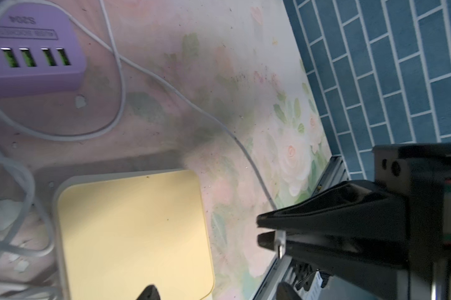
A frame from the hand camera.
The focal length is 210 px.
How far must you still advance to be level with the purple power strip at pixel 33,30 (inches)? 4.5 in.
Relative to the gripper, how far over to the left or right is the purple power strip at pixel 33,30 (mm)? Left 131 mm.
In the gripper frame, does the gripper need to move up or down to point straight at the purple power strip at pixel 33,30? Up.
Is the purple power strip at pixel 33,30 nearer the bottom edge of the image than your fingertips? No.
